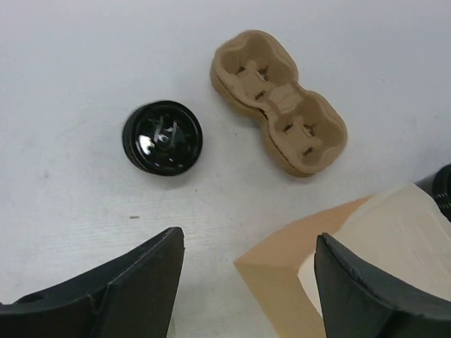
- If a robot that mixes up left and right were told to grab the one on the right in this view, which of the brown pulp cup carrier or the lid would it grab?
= the lid
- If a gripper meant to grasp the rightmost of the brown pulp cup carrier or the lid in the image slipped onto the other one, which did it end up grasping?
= the lid
